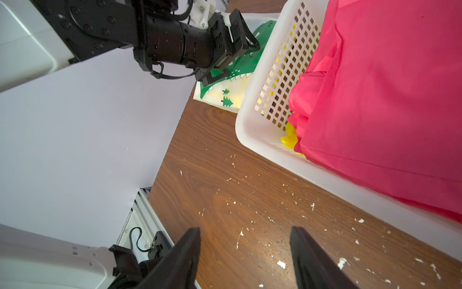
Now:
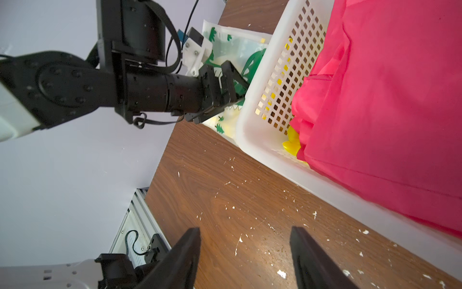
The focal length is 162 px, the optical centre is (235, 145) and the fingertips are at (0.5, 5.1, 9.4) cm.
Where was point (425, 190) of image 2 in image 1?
[409, 173]
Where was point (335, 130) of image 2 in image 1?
[328, 122]
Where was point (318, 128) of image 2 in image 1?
[312, 121]
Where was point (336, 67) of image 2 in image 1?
[330, 64]
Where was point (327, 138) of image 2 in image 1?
[321, 130]
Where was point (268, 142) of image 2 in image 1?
[267, 137]
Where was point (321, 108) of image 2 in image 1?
[316, 102]
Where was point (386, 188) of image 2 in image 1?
[375, 173]
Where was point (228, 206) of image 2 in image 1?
[229, 201]
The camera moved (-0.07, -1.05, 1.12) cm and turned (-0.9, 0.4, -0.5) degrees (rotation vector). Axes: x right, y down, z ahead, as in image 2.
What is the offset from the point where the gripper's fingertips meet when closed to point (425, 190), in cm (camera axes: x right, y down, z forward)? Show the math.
Match in image 1: (409, 173)
Lens distortion: small
Corrected for the turn = (409, 173) rotated by (0.9, -0.4, 0.5) degrees = (406, 172)
Disparity in x = 406 - 425 = -19 px
Pixels from centre = 406 - 235 = 171 px
Depth = (focal length * move right - pixels from centre * move ahead) / disparity = (162 * (-0.07) - 171 * 1.12) / (-19) = (-11.34 - 191.52) / (-19) = -202.86 / (-19) = 10.7 cm
Right of the camera: about 12.6 cm
Down from the camera: about 2.8 cm
From the fingertips = (right, down, depth) - fingertips = (12.6, 2.8, 10.7) - (0.5, 5.1, 9.4) = (12.1, -2.3, 1.3) cm
Between the fingers? no
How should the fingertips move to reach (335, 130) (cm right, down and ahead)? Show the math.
Match in image 1: (328, 122)
Lens distortion: small, but non-square pixels can throw off triangulation
Estimated depth: about 15.9 cm
Right of the camera: about 9.8 cm
Down from the camera: about -1.3 cm
From the fingertips = (right, down, depth) - fingertips = (9.8, -1.3, 15.9) - (0.5, 5.1, 9.4) = (9.3, -6.4, 6.5) cm
Between the fingers? no
